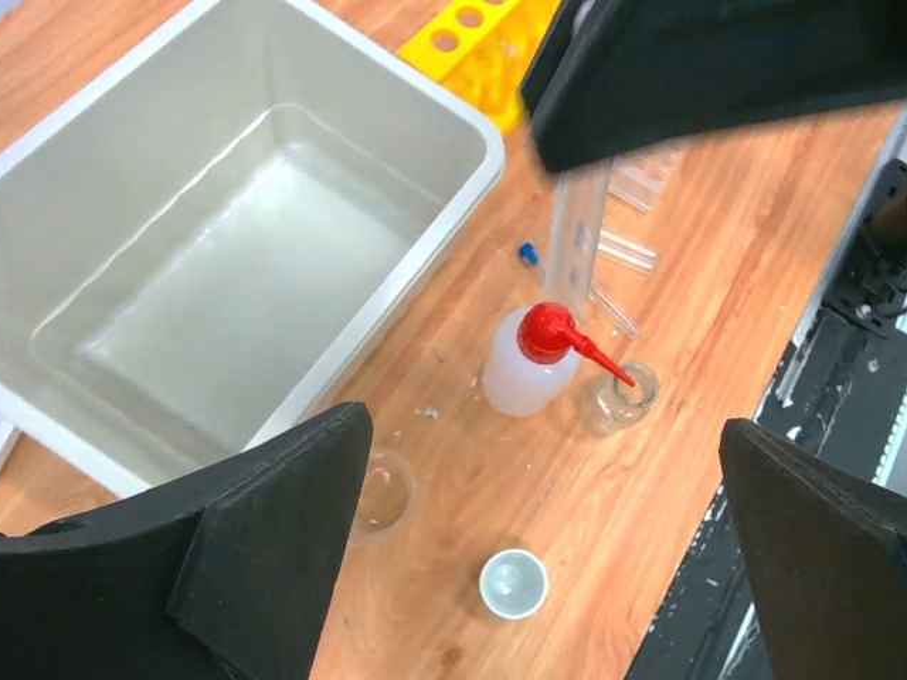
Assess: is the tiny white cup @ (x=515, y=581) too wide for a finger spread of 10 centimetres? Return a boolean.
False
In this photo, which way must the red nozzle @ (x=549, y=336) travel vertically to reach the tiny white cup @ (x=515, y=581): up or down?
Down
